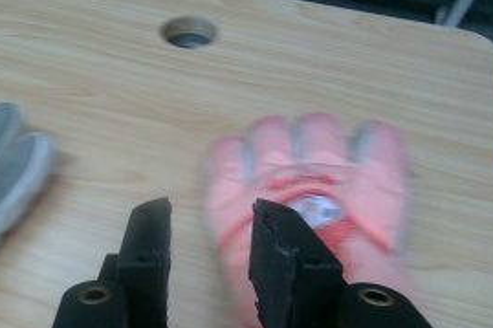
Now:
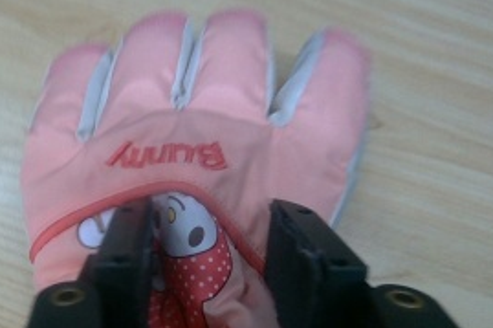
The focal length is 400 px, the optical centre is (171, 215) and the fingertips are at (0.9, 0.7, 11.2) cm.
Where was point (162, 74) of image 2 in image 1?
[282, 147]
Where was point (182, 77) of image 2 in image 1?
[293, 149]
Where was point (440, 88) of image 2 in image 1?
[452, 150]
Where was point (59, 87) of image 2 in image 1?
[221, 159]
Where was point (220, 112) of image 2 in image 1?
[322, 163]
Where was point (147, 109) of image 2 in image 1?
[279, 165]
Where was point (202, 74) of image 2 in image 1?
[305, 146]
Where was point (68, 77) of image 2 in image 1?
[223, 154]
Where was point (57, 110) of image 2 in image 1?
[225, 170]
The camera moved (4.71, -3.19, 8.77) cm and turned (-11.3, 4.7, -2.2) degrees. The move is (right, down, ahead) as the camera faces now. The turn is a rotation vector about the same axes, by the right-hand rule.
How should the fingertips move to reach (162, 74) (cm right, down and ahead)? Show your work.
Match in image 1: (282, 147)
Lens distortion: small
With the camera's turn undone = (282, 147) rotated by (11.3, -4.7, 2.2) degrees = (256, 68)
Shift in x = 256 - 162 = 94 px
Pixels from centre = 256 - 171 = 85 px
Depth = (focal length × move right - pixels from centre × move ahead) / shift = (400 × 4.71 - 85 × 8.77) / 94 = (1884 - 745.45) / 94 = 1138.55 / 94 = 12.1 cm
Right of the camera = (x - centre x) × depth / focal length = (162 - 171) × 12.1 / 400 = -0.3 cm
Down from the camera = (y - centre y) × depth / focal length = (74 - 215) × 12.1 / 400 = -4.3 cm
From the fingertips = (right, down, depth) - fingertips = (-0.3, -4.3, 12.1) - (0.9, 0.7, 11.2) = (-1.2, -5.0, 0.9) cm
Between the fingers? no
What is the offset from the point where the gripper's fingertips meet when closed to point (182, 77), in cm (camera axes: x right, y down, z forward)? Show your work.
Match in image 1: (293, 149)
Lens distortion: small
With the camera's turn undone = (293, 149) rotated by (11.3, -4.7, 2.2) degrees = (267, 71)
Shift in x = 267 - 182 = 85 px
Pixels from centre = 267 - 171 = 96 px
Depth = (focal length × move right - pixels from centre × move ahead) / shift = (400 × 4.71 - 96 × 8.77) / 85 = (1884 - 841.92) / 85 = 1042.08 / 85 = 12.3 cm
Right of the camera = (x - centre x) × depth / focal length = (182 - 171) × 12.3 / 400 = 0.3 cm
Down from the camera = (y - centre y) × depth / focal length = (77 - 215) × 12.3 / 400 = -4.2 cm
From the fingertips = (right, down, depth) - fingertips = (0.3, -4.2, 12.3) - (0.9, 0.7, 11.2) = (-0.6, -4.9, 1.1) cm
Between the fingers? no
